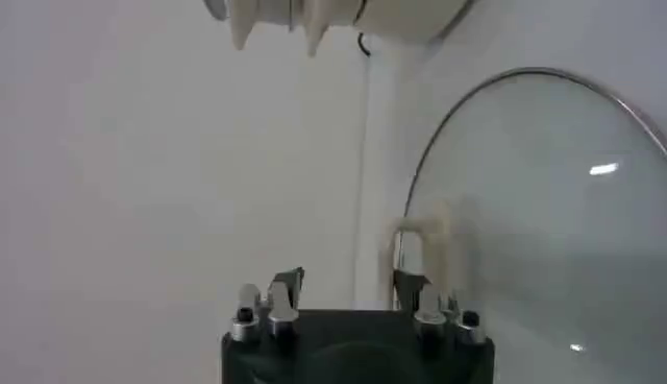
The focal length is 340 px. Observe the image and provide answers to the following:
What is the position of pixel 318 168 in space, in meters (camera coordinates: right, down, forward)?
(-0.023, -0.043, 0.618)

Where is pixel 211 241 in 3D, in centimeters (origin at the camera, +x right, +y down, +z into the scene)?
(-20.4, 8.3, 58.4)

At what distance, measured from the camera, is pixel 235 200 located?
0.593 m

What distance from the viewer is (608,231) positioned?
16.0cm

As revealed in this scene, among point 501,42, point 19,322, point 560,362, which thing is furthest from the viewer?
point 19,322

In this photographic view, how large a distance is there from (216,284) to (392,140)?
0.377 meters

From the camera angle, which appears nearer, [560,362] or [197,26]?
[560,362]

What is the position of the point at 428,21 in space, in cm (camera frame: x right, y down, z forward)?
(8.6, -15.1, 30.2)

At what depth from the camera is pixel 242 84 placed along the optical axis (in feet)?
1.979

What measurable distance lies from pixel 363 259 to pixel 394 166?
0.196 meters

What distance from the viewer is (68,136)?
55.5 centimetres

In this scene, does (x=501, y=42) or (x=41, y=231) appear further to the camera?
(x=41, y=231)

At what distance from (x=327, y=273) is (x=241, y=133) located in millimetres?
291

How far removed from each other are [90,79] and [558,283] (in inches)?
27.05

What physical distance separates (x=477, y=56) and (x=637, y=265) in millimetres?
193

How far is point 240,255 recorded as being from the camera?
0.591 metres

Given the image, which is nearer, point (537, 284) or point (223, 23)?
point (537, 284)

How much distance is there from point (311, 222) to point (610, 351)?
0.485m

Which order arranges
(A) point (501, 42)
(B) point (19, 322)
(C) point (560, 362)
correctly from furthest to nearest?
1. (B) point (19, 322)
2. (A) point (501, 42)
3. (C) point (560, 362)

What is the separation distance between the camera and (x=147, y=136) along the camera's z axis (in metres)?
0.574

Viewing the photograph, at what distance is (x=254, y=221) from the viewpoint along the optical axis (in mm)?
597

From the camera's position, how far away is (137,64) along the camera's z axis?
57.7 centimetres

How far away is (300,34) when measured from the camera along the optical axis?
2.044 ft
